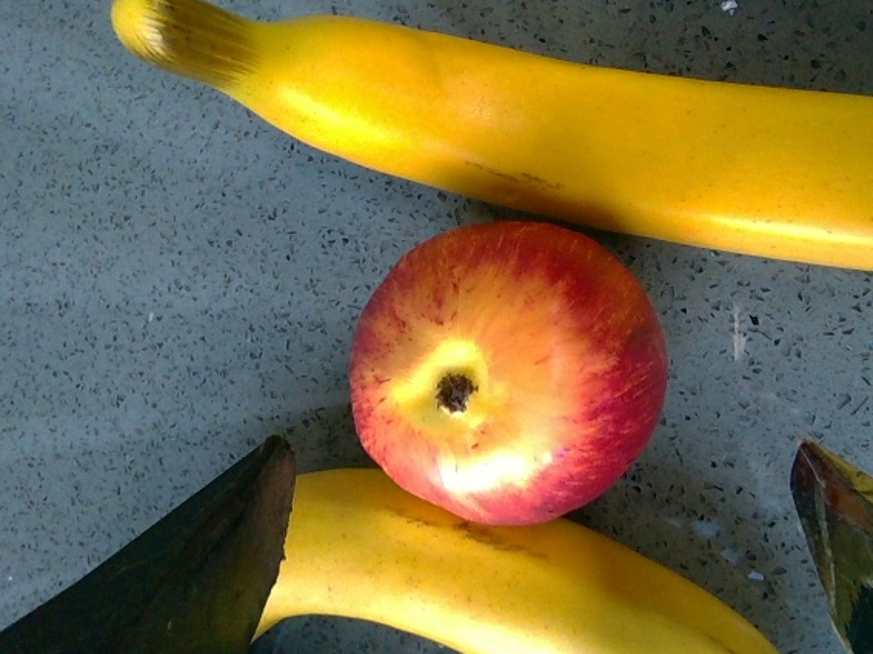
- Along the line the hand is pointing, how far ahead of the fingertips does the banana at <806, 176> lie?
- Moving straight along its axis, the tool tip reaches the level of the banana at <806, 176> after 0.050 m.
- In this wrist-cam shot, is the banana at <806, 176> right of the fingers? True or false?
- true
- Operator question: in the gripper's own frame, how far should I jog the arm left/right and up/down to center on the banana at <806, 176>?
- To line the gripper up with the banana at <806, 176> in its own frame, it should move 0.060 m to the right and 0.033 m up.
